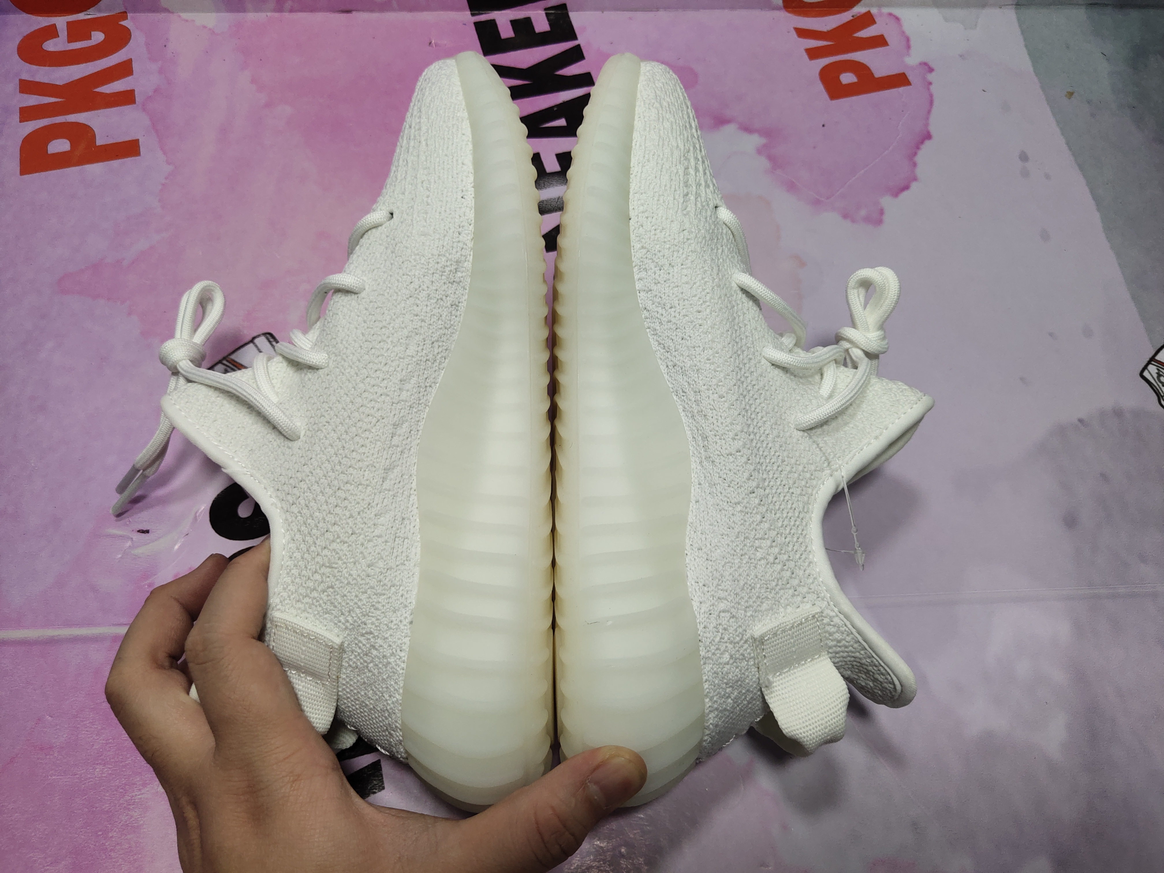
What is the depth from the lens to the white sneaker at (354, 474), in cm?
37.0
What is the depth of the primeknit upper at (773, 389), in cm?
37.7
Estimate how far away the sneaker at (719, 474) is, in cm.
37.4
